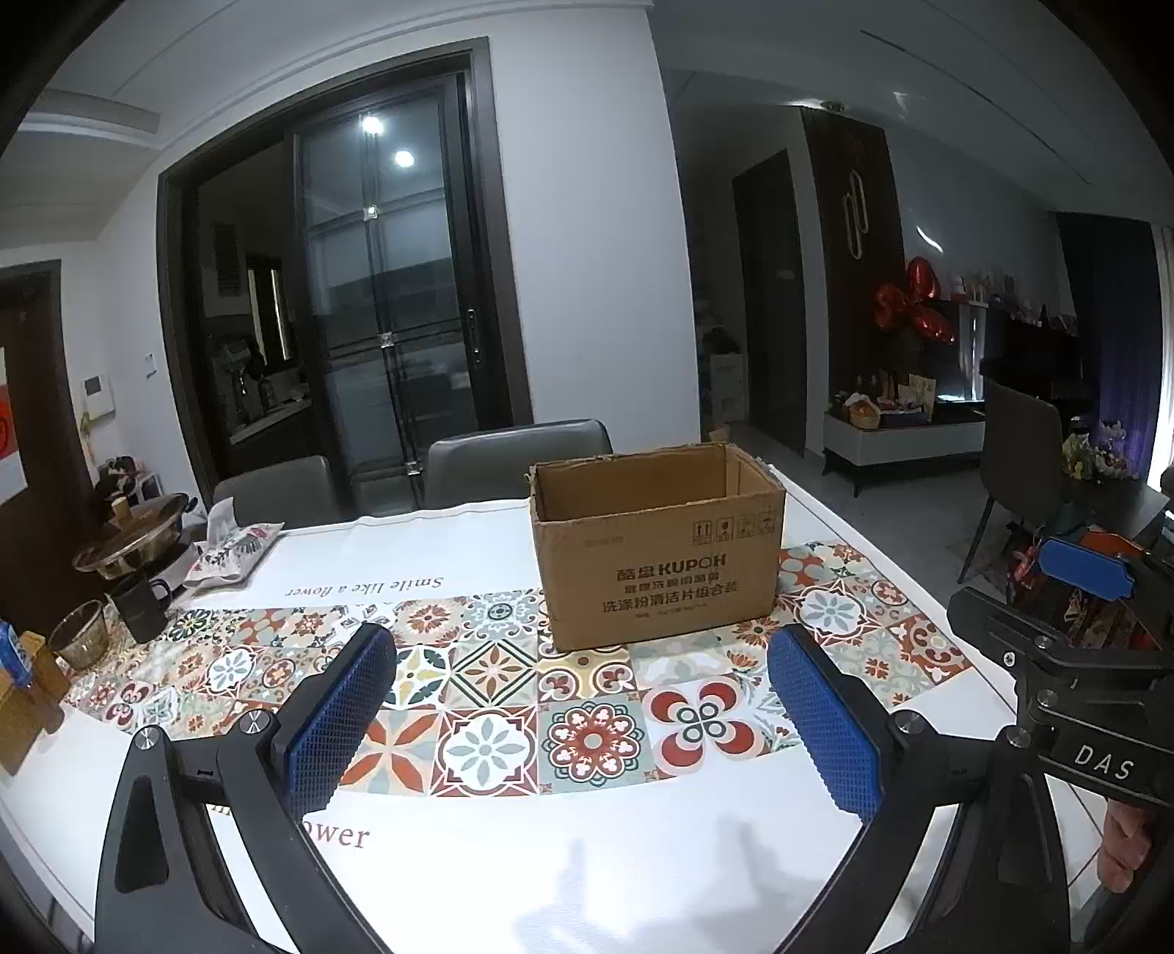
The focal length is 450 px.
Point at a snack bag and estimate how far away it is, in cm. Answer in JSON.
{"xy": [231, 551], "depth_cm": 60.9}
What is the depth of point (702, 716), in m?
0.342
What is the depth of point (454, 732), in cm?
35.2
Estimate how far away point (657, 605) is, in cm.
41.9
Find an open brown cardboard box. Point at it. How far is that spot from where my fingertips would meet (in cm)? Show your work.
Where the fingertips would meet: at (580, 616), depth: about 13.1 cm
Open brown cardboard box: at (657, 547), depth: about 38.9 cm
Forward = object depth - fingertip depth = 38.9 - 13.1 = 25.8 cm
Right of the fingertips: about 6.6 cm
Down from the fingertips: about 0.8 cm
Straight-line distance = sqrt(forward^2 + right^2 + down^2) = sqrt(25.8^2 + 6.6^2 + 0.8^2) = 26.6 cm
